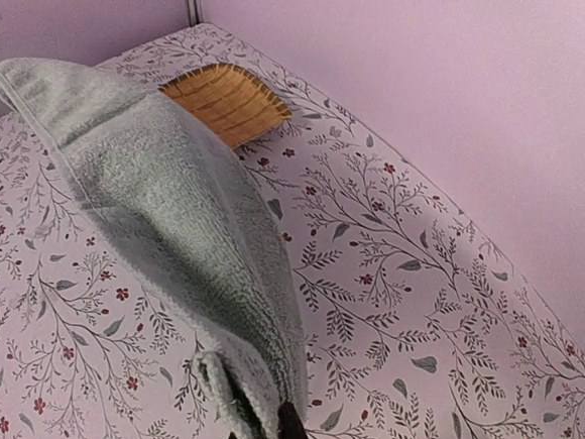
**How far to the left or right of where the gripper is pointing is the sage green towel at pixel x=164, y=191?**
4.7 cm left

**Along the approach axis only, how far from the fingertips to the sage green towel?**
about 8.8 cm

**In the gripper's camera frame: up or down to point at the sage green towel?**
up

